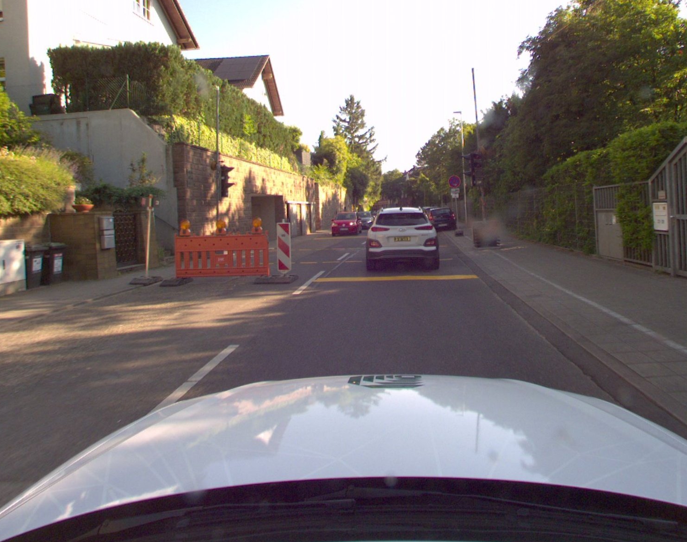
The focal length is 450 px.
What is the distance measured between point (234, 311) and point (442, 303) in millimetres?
3220

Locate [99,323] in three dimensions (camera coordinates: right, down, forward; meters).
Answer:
(-3.43, 0.69, 6.86)

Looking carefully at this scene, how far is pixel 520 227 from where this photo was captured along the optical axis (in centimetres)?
1823

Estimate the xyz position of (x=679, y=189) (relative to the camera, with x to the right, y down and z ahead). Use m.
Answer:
(5.75, -1.35, 7.12)

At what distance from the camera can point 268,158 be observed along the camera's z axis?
2580cm

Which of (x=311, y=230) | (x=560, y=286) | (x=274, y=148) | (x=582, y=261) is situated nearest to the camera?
(x=560, y=286)

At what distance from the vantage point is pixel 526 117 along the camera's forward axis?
617 inches

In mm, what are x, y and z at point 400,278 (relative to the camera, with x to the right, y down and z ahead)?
(1268, 152, 9771)

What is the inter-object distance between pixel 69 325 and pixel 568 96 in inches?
570

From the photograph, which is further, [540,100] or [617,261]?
[540,100]

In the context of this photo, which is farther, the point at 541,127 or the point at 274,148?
the point at 274,148

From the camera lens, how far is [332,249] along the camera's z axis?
17.8 metres

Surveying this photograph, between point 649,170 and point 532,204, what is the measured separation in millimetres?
8264

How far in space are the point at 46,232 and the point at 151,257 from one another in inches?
109

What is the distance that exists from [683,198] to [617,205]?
1.93 meters

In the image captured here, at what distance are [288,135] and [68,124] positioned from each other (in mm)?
16438

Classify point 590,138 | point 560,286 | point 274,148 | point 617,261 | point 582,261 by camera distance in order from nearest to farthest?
point 560,286, point 617,261, point 582,261, point 590,138, point 274,148

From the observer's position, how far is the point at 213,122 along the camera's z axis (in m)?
19.3

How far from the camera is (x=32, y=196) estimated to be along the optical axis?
10063 millimetres

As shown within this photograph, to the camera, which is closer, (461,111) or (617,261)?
(617,261)

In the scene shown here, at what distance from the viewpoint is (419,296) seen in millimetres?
7739

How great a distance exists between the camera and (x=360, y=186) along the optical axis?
174 feet

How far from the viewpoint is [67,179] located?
1150 centimetres
